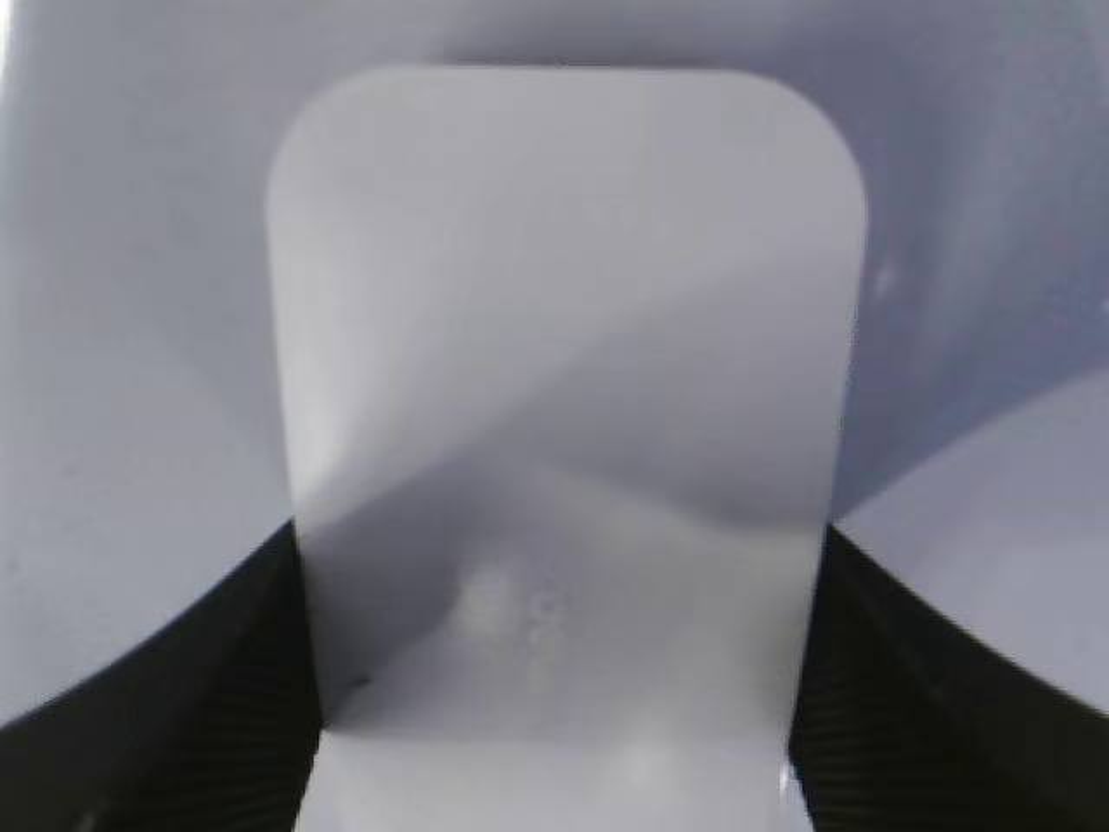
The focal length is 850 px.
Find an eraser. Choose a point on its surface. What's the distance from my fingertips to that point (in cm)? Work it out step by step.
Where the fingertips would meet: pixel (550, 562), depth: about 12.1 cm
Eraser: pixel (564, 347), depth: about 9.3 cm
Ahead = object depth - fingertip depth = 9.3 - 12.1 = -2.8 cm
Right of the fingertips: about 0.2 cm
Down from the fingertips: about -3.0 cm
Total distance = sqrt(ahead^2 + right^2 + down^2) = sqrt((-2.8)^2 + 0.2^2 + (-3.0)^2) = 4.1 cm
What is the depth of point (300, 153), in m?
0.087
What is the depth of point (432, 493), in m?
0.100
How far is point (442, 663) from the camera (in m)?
0.109
